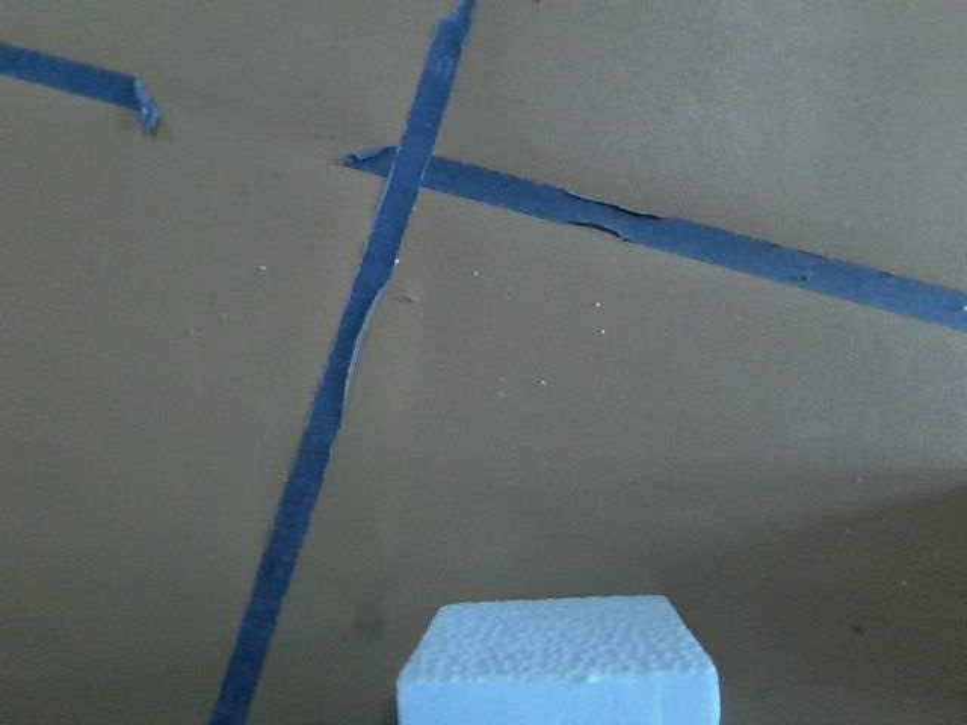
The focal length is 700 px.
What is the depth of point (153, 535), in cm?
19.9
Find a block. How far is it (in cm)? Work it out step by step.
Pixel: (596, 660)
Edges: (410, 660), (709, 660)
Size in pixels = 709 - 410 = 299 px
Actual size ≈ 5.9 cm
Distance from the camera = focal length * actual size / size in pixels = 700 * 5.9 / 299 = 13.8 cm
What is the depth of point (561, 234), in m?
0.20
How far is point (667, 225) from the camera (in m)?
0.19
